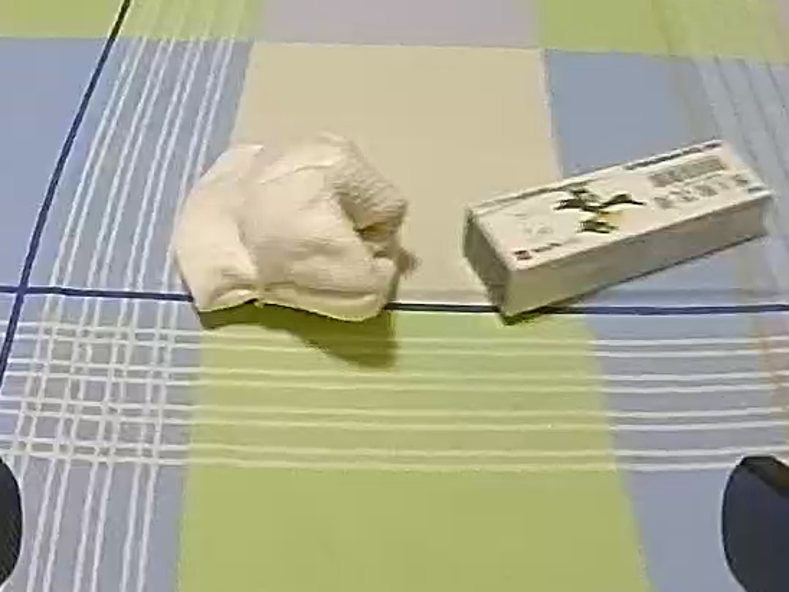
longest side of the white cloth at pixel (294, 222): 3 inches.
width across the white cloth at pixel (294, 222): 2 inches.
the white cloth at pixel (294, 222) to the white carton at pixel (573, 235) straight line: 4 inches.
